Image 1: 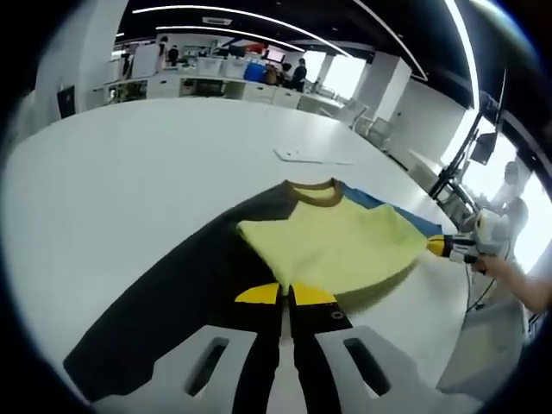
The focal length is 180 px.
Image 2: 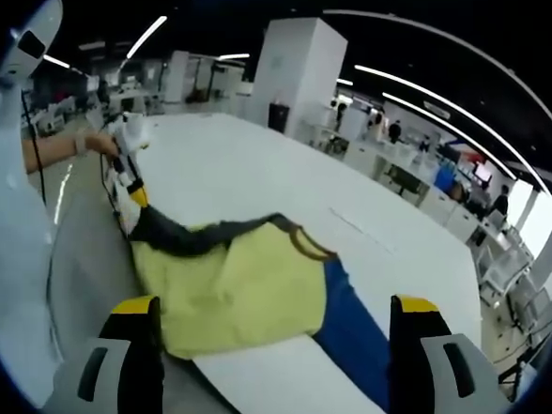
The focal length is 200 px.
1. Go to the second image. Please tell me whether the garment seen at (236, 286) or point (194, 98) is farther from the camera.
Point (194, 98).
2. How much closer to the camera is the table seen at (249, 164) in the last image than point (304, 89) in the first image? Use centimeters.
156.6 cm.
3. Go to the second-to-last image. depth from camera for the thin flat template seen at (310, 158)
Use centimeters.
Roughly 47.7 cm.
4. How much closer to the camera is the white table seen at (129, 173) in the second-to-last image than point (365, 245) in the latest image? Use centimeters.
30.0 cm.
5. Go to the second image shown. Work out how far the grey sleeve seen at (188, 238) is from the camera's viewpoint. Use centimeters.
Roughly 37.9 cm.
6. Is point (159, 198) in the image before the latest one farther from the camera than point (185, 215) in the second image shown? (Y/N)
N.
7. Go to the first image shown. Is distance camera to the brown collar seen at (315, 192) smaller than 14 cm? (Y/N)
N.
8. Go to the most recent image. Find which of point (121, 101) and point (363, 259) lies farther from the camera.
Point (121, 101).
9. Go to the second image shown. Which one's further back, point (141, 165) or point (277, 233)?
Point (141, 165).
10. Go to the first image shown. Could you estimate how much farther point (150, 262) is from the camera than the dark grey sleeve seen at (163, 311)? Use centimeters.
Roughly 3.2 cm.
